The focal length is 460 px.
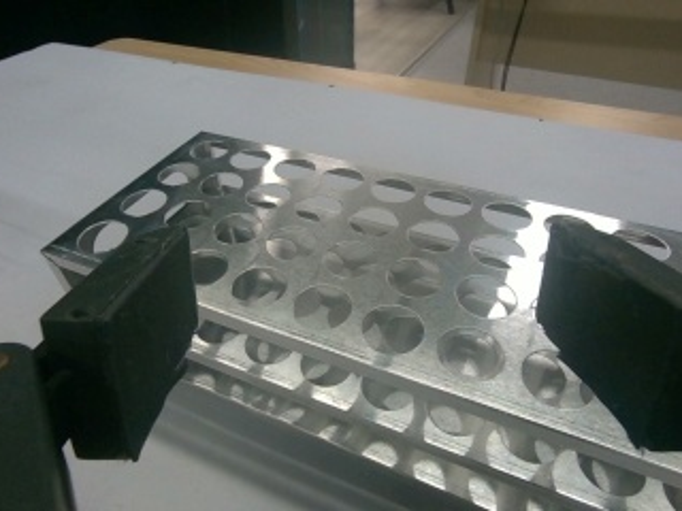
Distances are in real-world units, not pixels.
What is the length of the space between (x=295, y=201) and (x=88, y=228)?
81 millimetres

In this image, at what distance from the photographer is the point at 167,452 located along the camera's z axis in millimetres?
184

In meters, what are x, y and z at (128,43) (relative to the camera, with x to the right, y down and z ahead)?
(-0.297, -0.296, 0.638)

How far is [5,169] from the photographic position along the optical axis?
35.3 cm

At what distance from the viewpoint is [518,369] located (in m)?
0.13

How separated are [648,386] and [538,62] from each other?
1.56m

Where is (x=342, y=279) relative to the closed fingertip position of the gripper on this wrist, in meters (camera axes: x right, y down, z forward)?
(-0.007, 0.000, 0.041)

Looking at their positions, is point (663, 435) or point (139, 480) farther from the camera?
point (139, 480)

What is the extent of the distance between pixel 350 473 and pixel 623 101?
2.25m

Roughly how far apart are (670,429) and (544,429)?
0.150ft

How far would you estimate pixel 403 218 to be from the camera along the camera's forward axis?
0.18 metres

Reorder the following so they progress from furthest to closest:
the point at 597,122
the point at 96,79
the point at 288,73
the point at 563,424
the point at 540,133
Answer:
1. the point at 288,73
2. the point at 96,79
3. the point at 597,122
4. the point at 540,133
5. the point at 563,424

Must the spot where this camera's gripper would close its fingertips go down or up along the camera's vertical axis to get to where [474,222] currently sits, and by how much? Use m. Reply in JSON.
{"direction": "up", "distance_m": 0.021}

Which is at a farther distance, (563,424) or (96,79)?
(96,79)

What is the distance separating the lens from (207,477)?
6.94 inches

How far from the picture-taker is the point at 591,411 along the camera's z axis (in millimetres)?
119

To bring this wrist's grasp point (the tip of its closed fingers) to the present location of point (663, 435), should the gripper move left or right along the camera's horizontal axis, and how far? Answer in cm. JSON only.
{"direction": "right", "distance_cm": 4.5}

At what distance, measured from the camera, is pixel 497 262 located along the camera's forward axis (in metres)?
0.16

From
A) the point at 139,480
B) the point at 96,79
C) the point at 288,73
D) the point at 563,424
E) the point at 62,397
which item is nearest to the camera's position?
the point at 62,397

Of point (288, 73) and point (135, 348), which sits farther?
point (288, 73)

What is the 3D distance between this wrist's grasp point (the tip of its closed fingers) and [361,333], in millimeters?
29

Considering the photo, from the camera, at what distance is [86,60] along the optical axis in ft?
1.74

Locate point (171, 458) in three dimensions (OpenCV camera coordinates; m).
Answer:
(-0.067, 0.081, 0.182)

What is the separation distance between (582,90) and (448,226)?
2154mm

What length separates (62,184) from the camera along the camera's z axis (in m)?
0.34

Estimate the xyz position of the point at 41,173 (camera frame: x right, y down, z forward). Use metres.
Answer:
(-0.229, -0.063, 0.347)

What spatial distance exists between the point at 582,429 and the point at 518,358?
0.075ft
